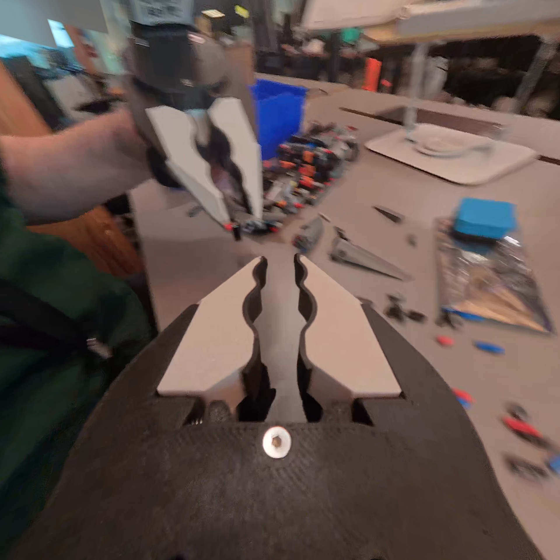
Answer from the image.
Operator: please estimate depth for the point at [401, 401]
Use centimetres.
Robot: About 6.1 centimeters.
Operator: Can you tell how much farther the camera is from the point at [283, 323] than from the point at [237, 395] in centimetres?
Robot: About 15.4 centimeters.
Operator: Range to the partly built lego model at pixel [303, 169] in centimetres?
Robot: About 34.0 centimeters.
Operator: Does the gap between the lens and the point at [433, 387] exceed 20 centimeters? (yes/no)
Robot: No.
Operator: When you look at this picture and think about how far things are from the camera, which would you say is nearer, the point at [74, 130] or the point at [302, 158]?
Robot: The point at [74, 130].
